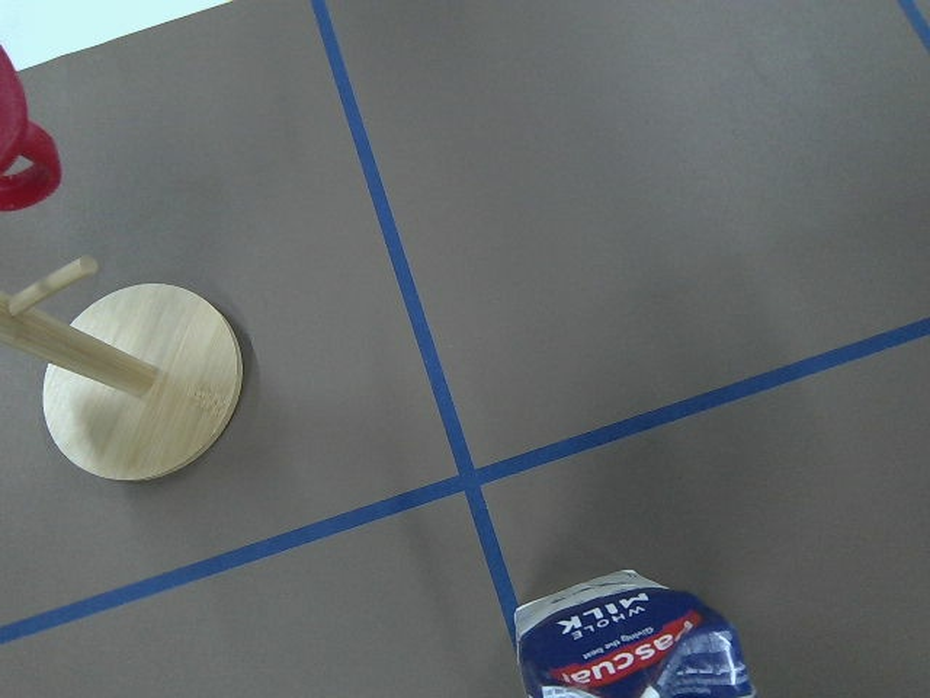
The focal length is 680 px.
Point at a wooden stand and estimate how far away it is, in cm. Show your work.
Location: (143, 381)
Opposite edges: (43, 405), (218, 313)
Size in pixels = √((218 - 43)² + (405 - 313)²) = 198 px
Actual size ≈ 12.9 cm
Distance = focal length · actual size / size in pixels = 680 · 12.9 / 198 = 44.3 cm
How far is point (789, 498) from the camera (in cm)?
40.4
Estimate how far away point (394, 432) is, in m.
0.431
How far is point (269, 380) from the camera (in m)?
0.446
